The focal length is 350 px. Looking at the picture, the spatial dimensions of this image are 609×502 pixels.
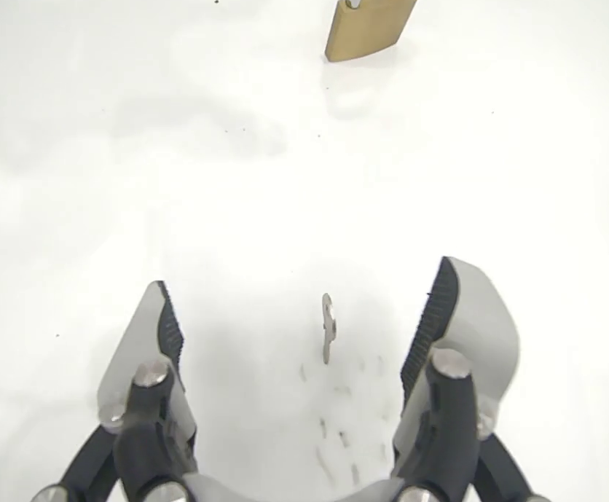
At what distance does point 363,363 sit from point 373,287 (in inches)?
1.42

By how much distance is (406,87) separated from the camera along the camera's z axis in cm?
20.2

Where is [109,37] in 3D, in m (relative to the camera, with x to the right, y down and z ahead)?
(-0.105, -0.118, 0.186)

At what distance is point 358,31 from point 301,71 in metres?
0.03

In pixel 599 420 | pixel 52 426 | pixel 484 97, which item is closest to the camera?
pixel 52 426

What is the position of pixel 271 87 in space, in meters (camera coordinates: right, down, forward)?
(-0.016, -0.088, 0.190)

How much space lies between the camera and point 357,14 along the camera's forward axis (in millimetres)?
176

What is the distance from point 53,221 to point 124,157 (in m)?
0.05

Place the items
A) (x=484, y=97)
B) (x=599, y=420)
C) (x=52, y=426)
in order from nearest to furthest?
(x=52, y=426)
(x=599, y=420)
(x=484, y=97)

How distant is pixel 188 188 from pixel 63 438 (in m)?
0.12

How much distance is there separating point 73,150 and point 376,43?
17.0cm

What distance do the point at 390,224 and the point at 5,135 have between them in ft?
0.66

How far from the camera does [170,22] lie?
19.3 cm

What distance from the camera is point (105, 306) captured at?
0.15 meters

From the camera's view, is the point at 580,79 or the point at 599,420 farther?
the point at 580,79

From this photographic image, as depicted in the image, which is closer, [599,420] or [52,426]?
[52,426]

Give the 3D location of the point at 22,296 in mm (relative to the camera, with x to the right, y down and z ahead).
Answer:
(-127, 20, 145)

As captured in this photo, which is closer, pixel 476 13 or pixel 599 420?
pixel 599 420

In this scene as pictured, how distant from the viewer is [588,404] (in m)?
0.17

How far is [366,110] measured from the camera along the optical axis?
194mm

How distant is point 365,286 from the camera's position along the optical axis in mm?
168

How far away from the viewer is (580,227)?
0.19 meters

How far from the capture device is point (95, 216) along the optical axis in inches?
6.27
